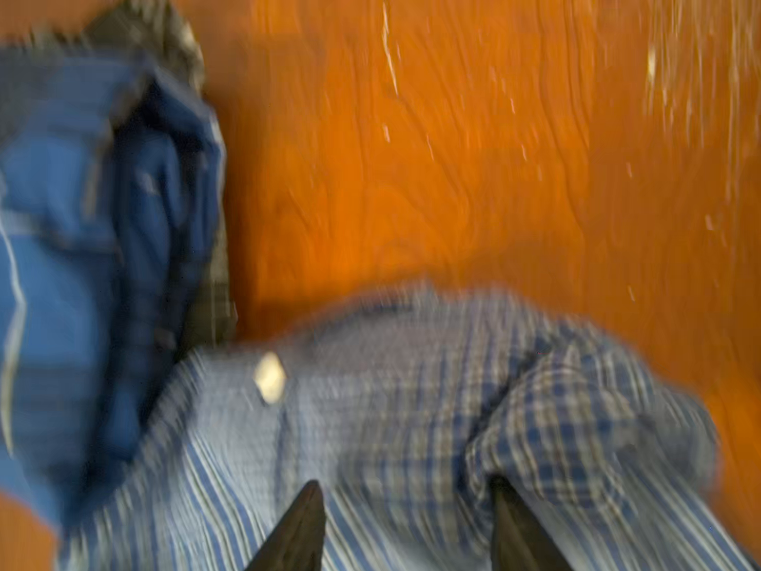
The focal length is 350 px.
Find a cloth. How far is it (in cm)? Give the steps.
Location: (77, 159)
Edges: (78, 56), (78, 514)
Size in the image = 514 − 56 = 458 px
Actual size ≈ 17.7 cm
Distance from the camera = focal length × actual size / size in the image = 350 × 17.7 / 458 = 13.5 cm
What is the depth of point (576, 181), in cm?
17.3
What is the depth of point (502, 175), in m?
0.18
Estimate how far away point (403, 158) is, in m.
0.19
